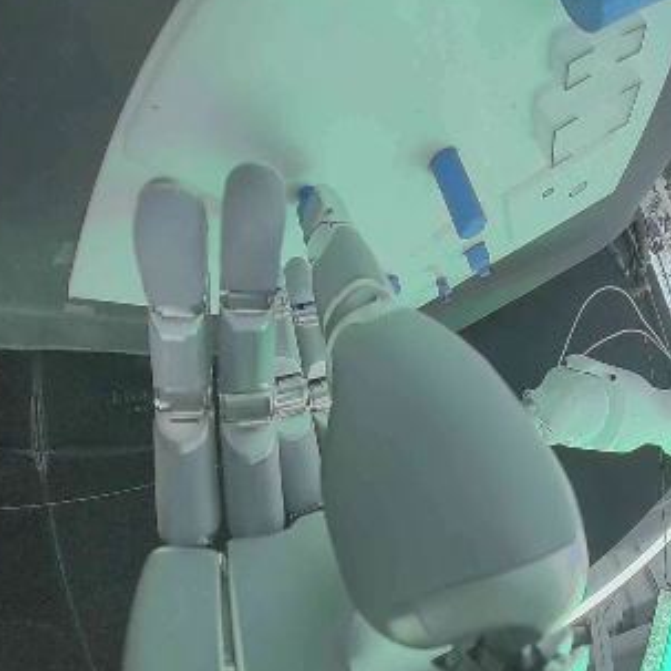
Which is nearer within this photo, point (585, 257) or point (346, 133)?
point (346, 133)

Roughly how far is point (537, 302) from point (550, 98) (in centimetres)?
67.8

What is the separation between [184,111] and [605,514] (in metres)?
1.326

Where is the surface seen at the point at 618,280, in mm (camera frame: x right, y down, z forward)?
(722, -111, 536)

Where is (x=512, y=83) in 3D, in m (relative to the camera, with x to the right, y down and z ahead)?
(0.088, -0.106, 0.114)

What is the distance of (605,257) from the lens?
0.556 m

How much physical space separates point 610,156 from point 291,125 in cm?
29.1

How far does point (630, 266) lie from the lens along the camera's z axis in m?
0.517

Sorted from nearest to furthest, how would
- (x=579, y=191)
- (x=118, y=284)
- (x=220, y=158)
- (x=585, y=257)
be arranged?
(x=220, y=158), (x=118, y=284), (x=579, y=191), (x=585, y=257)

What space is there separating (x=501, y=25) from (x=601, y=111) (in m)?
0.095

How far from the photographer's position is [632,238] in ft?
1.648

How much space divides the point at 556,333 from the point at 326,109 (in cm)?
77.8

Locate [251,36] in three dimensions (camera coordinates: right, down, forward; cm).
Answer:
(-2.9, -7.4, 7.4)

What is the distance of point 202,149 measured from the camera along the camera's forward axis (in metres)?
0.104

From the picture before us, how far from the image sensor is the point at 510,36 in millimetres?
90

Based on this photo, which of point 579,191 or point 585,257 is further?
point 585,257

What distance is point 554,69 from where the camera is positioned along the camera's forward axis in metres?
0.104

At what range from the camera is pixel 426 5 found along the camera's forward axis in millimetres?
79

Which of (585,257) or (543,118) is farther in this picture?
(585,257)

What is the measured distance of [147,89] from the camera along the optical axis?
7.6 cm

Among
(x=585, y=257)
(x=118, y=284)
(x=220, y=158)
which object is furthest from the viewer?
(x=585, y=257)

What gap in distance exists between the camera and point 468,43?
0.094m

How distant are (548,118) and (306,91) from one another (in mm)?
136
